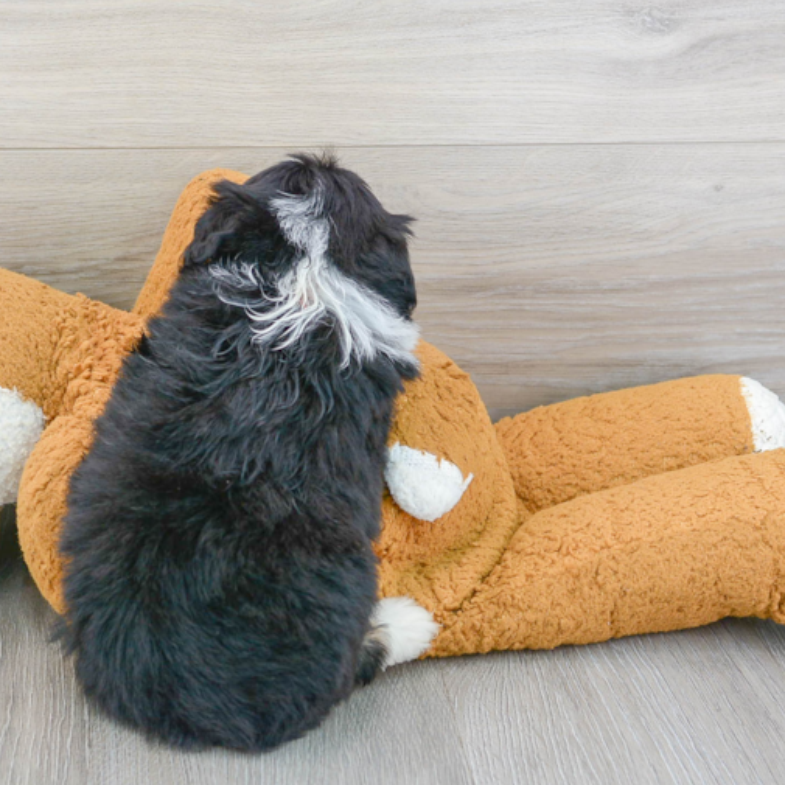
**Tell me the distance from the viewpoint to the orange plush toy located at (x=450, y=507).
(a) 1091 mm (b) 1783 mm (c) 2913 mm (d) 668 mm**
(d) 668 mm

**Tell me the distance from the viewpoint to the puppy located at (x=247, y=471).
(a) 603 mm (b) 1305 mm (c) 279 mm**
(a) 603 mm

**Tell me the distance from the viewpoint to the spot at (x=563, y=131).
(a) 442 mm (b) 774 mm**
(b) 774 mm

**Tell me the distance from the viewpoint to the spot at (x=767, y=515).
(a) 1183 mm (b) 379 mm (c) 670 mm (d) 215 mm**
(c) 670 mm

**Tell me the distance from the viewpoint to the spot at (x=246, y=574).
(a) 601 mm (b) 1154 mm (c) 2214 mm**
(a) 601 mm

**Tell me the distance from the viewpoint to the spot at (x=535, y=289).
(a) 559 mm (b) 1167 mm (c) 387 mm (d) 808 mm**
(d) 808 mm

